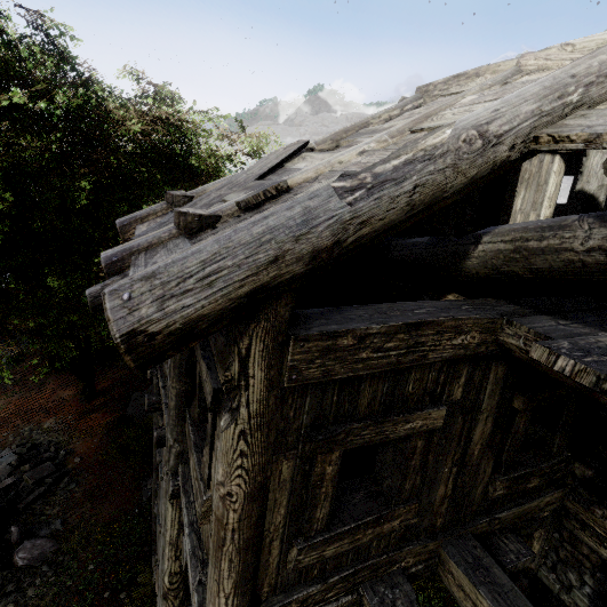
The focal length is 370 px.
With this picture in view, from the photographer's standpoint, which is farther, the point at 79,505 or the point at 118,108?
the point at 79,505

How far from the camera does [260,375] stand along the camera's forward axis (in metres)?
2.51

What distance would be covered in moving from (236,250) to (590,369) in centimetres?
236

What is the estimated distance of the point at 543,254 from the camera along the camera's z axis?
2761mm

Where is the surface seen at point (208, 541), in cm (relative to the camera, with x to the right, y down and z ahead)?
(-92, 234, 384)

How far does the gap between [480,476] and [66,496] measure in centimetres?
1170

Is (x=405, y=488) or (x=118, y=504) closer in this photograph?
(x=405, y=488)

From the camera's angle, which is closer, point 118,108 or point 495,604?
point 495,604

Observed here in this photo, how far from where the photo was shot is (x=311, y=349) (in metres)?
2.53

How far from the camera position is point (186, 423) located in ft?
15.4

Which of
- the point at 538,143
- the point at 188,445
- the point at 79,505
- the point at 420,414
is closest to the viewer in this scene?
the point at 538,143

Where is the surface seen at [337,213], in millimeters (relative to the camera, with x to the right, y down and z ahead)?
(217, -565, 2230)

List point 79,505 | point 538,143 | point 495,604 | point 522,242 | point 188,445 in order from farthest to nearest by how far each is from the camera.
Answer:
point 79,505 → point 188,445 → point 495,604 → point 522,242 → point 538,143

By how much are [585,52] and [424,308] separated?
428 cm

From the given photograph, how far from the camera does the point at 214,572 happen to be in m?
3.19

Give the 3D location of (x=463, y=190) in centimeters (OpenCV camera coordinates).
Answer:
(118, -83, 257)

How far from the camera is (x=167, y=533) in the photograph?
548 cm

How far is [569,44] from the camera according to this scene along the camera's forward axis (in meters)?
4.44

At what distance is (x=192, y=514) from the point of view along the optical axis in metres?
4.43

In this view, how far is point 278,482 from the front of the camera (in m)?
3.00

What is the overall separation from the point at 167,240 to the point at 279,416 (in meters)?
2.37

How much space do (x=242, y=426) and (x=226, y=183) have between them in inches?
158

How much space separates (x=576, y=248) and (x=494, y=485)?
2.94m
